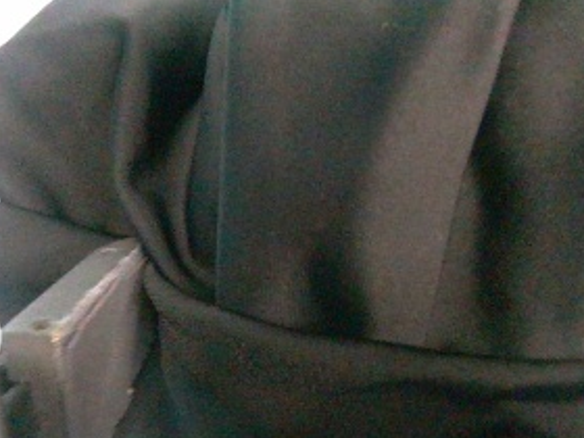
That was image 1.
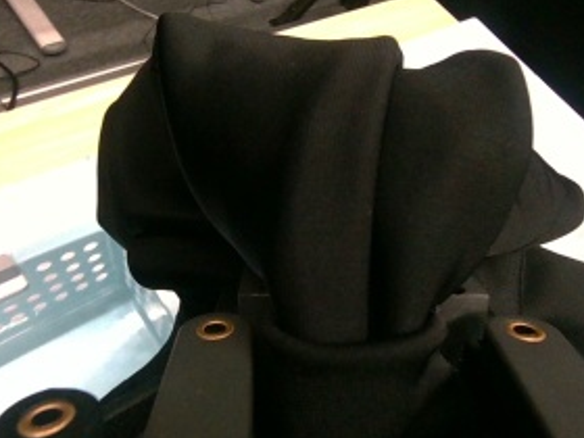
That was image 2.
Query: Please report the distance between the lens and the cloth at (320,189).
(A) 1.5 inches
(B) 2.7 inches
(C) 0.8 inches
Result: (B)
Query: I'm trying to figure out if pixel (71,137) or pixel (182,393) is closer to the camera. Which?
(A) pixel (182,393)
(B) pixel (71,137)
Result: (A)
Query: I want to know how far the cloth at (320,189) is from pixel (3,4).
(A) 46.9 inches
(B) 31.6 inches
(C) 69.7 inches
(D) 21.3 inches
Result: (C)
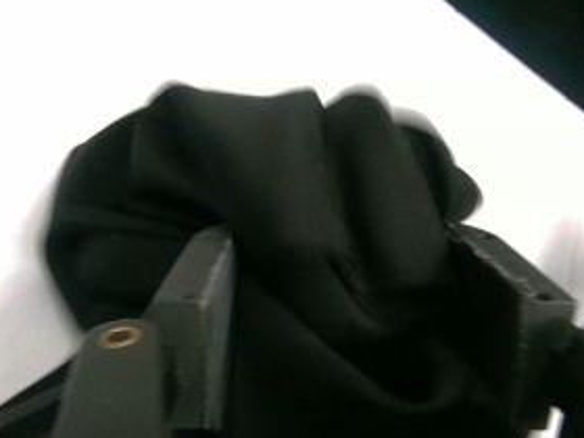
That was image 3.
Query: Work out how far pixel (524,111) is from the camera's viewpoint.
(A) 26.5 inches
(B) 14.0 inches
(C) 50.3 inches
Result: (B)
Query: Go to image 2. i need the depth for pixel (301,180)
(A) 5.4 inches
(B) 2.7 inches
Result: (B)
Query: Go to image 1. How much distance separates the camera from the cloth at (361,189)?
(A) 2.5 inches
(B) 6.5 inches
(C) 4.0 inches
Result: (A)
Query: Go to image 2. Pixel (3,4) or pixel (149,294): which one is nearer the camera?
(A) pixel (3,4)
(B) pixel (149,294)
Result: (B)
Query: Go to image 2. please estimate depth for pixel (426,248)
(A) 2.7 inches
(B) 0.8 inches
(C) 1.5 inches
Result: (A)
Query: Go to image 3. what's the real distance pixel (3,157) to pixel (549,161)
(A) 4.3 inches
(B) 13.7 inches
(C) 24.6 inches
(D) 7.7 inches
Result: (B)
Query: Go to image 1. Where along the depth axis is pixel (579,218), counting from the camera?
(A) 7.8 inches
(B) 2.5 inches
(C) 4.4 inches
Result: (B)
